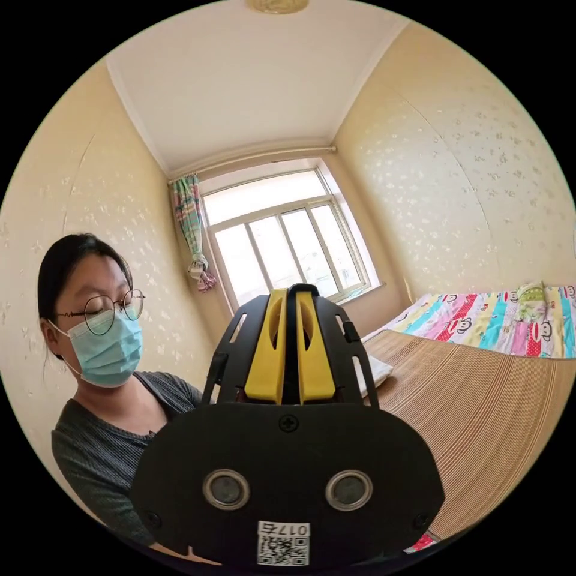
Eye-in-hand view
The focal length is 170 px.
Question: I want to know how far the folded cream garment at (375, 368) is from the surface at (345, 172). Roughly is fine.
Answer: 9 ft

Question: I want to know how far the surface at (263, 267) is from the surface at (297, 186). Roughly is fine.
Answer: 5 ft

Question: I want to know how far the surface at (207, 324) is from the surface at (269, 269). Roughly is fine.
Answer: 3 ft

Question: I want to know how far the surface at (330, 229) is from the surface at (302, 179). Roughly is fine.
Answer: 3 ft

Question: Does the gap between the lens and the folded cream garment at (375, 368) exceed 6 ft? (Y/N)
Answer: N

